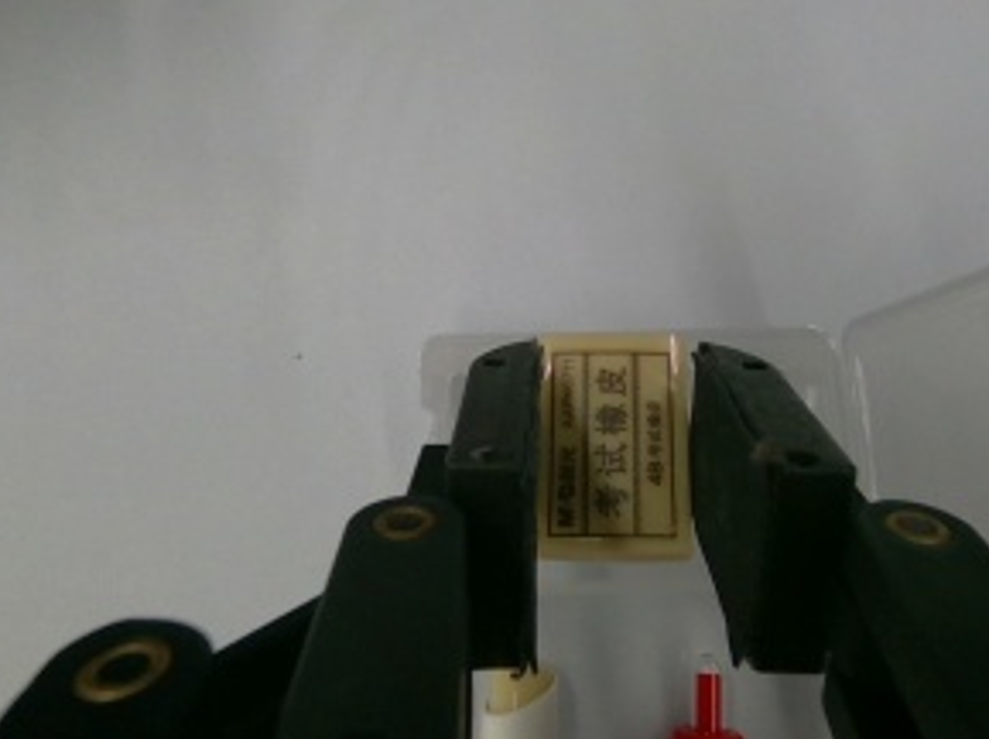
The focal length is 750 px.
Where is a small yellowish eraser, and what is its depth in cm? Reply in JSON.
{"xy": [610, 391], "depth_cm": 8.9}
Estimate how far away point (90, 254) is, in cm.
15.8
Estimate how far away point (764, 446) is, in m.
0.070
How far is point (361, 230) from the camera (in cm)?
15.9
